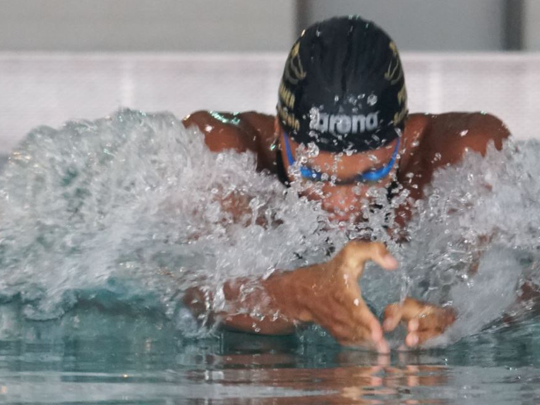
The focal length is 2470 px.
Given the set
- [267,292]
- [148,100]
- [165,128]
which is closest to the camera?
[267,292]

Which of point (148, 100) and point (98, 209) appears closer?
point (98, 209)

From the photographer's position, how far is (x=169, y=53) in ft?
65.9

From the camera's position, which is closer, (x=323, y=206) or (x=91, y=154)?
(x=323, y=206)

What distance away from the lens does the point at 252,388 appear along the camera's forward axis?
3.95 m

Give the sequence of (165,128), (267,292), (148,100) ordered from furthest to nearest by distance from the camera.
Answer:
(148,100), (165,128), (267,292)

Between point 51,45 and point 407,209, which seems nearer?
point 407,209

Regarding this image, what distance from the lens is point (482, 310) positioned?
204 inches

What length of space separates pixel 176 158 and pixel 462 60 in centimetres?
1256

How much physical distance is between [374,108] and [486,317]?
58cm

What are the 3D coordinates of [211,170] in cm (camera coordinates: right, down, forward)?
(-14, -8, 605)

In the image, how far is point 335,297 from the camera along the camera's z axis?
455 cm

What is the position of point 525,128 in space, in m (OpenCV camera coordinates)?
(1.89, -0.55, 18.25)

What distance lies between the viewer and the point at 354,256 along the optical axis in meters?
4.41

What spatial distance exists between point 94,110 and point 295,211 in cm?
1310

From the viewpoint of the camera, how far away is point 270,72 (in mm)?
18478

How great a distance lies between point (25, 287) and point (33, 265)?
0.12m

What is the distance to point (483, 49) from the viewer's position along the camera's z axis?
21671 mm

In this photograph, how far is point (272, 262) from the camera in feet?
17.9

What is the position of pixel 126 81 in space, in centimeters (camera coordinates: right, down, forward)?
(-108, -91, 1861)

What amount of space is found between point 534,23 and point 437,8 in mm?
936

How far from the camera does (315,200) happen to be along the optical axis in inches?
213

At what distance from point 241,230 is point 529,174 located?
30.0 inches
